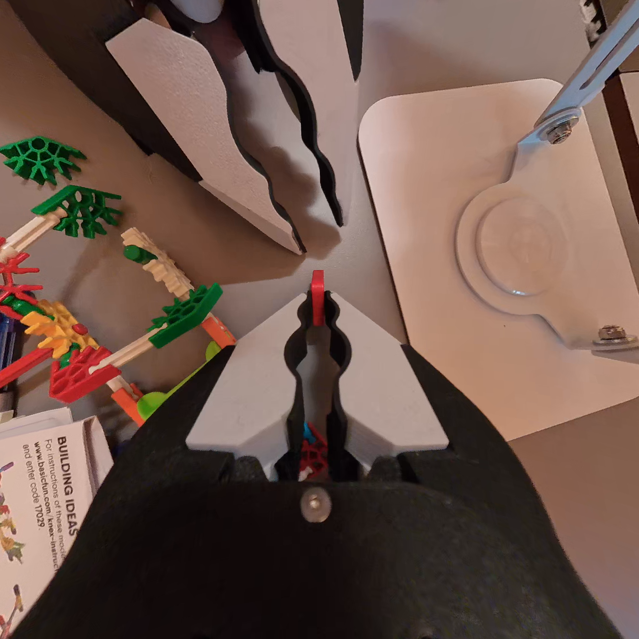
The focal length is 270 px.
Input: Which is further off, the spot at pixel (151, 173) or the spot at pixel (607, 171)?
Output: The spot at pixel (607, 171) is the more distant one.
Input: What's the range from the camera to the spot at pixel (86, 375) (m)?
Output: Approximately 0.104 m.
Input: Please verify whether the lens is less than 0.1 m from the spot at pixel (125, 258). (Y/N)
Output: N
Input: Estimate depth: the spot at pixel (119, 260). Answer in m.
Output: Looks like 0.147 m.
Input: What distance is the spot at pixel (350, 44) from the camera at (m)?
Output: Depth: 0.093 m.
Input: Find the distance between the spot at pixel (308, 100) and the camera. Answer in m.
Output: Maybe 0.100 m.
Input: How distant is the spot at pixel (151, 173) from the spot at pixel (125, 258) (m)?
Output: Somewhere around 0.051 m.
